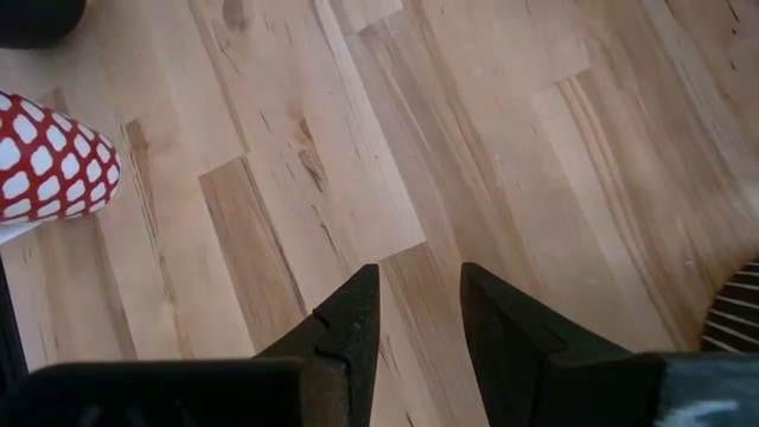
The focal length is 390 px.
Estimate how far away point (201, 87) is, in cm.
27.5
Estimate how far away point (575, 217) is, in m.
0.22
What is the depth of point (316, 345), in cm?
6.2
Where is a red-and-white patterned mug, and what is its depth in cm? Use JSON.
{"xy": [59, 159], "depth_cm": 23.2}
